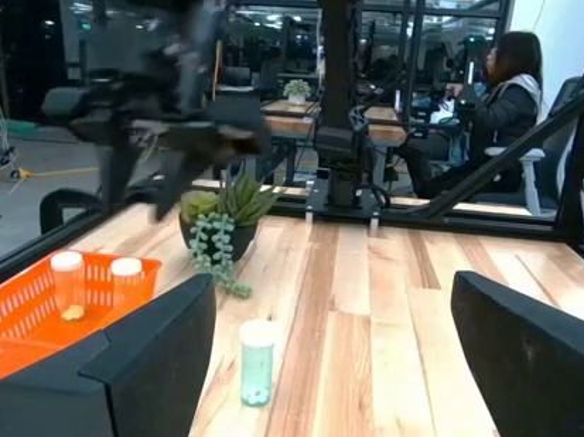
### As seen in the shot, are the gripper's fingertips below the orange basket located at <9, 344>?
No.

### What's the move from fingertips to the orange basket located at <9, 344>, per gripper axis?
Roughly 8.5 inches left, 5.6 inches down and 6.9 inches forward.

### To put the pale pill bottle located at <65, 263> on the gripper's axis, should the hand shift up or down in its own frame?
For pointing at the pale pill bottle located at <65, 263>, the required vertical shift in the gripper's own frame is down.

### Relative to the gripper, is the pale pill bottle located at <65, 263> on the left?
Yes.

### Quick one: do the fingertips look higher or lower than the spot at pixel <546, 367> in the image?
In the image, the fingertips appear higher than the spot at pixel <546, 367>.

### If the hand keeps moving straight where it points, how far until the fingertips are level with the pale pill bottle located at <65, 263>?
Estimated 11.1 inches.

